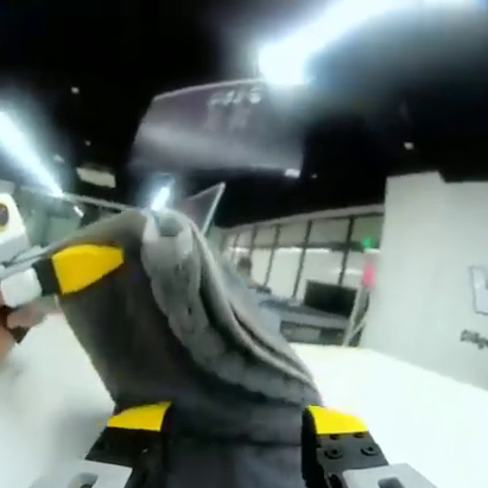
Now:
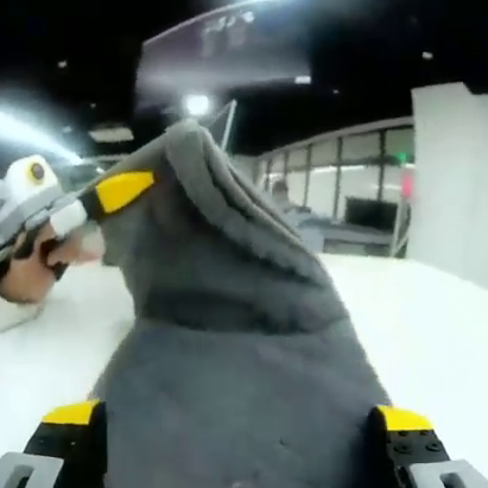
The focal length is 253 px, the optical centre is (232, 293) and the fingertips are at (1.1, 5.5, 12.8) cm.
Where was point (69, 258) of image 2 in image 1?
[29, 323]
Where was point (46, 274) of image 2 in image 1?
[5, 336]
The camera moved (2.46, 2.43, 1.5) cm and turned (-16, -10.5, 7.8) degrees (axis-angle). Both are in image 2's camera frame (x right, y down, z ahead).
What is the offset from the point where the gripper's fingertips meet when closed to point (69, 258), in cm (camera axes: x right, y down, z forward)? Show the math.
In image 1: (29, 323)
Lens distortion: too large to triangulate
Depth by eye: about 23.7 cm
Right of the camera: about -18.1 cm
Down from the camera: about -3.9 cm
Offset = (right, down, depth) - fingertips = (-18.1, -3.9, 23.7) - (1.1, 5.5, 12.8) = (-19.2, -9.4, 10.9) cm
Between the fingers? no
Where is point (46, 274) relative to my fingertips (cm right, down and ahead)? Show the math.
In image 1: (5, 336)
Lens distortion: too large to triangulate
Depth by eye: about 23.4 cm
Right of the camera: about -21.5 cm
Down from the camera: about -2.2 cm
Offset = (right, down, depth) - fingertips = (-21.5, -2.2, 23.4) - (1.1, 5.5, 12.8) = (-22.6, -7.7, 10.6) cm
Between the fingers? no
